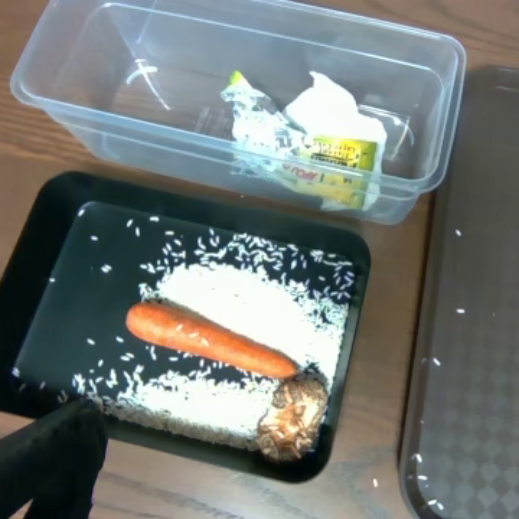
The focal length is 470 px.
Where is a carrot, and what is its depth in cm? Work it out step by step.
Pixel: (170, 326)
Edge pixels: (127, 314), (292, 361)
Apparent size = √((292 − 127)² + (361 − 314)²) = 172 px
Physical size ≈ 13.1 cm
Distance = focal length × physical size ÷ apparent size = 470 × 13.1 ÷ 172 = 35.8 cm
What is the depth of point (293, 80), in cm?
42.6
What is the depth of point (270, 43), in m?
0.397
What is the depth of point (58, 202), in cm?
38.6
